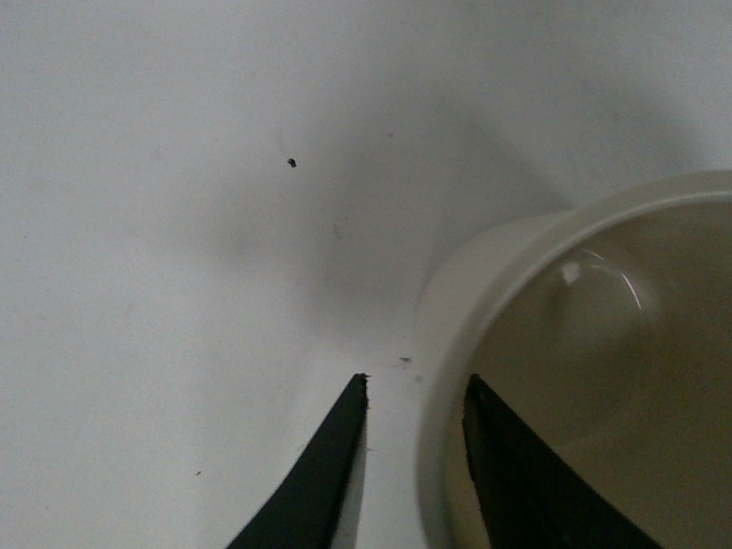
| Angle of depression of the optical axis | 86° |
